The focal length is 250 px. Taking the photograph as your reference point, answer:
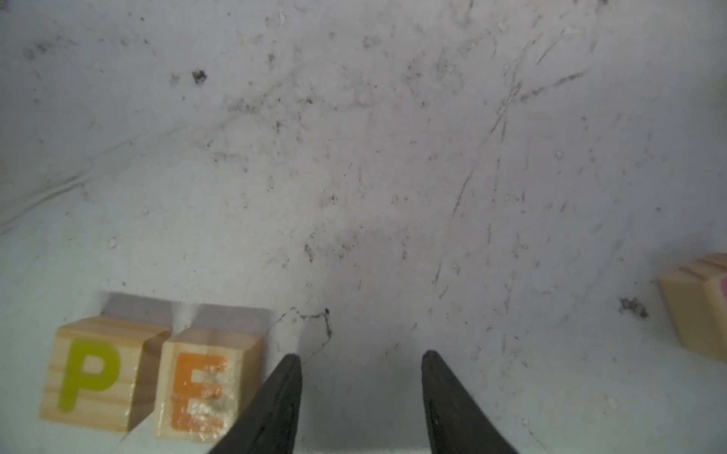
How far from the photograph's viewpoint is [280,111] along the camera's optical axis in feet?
0.355

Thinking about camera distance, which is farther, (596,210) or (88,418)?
(596,210)

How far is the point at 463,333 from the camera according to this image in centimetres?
10.4

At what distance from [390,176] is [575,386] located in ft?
0.360

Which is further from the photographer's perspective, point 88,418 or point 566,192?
point 566,192

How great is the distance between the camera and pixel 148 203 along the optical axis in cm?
10.5

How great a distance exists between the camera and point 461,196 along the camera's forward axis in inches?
4.23

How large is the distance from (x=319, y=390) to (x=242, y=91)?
0.119m

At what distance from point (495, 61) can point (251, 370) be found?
0.154 meters

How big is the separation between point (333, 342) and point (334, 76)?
0.340 feet

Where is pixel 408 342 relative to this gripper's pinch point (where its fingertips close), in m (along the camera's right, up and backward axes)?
(0.020, 0.005, -0.008)

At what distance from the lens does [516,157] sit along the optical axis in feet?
0.358

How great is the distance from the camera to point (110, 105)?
0.107m

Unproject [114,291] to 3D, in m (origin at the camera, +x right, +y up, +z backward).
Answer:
(-0.098, -0.026, -0.102)

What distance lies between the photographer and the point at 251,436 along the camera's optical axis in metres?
0.061

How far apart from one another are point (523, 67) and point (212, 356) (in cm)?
16.4

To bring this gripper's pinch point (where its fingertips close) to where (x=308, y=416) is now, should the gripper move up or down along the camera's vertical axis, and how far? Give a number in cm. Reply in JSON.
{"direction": "down", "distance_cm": 2.1}

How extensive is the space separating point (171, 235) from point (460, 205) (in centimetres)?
12.0

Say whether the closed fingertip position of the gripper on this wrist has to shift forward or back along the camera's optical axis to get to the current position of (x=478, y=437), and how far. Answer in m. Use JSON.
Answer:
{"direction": "back", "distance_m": 0.036}

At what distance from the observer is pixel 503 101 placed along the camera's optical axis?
0.362 ft

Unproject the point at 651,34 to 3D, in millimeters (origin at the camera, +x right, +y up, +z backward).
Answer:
(132, 79, -114)

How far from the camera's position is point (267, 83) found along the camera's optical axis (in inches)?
4.28

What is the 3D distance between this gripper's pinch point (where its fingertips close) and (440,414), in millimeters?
31

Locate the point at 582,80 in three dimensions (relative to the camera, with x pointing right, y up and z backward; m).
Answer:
(0.098, 0.058, -0.112)
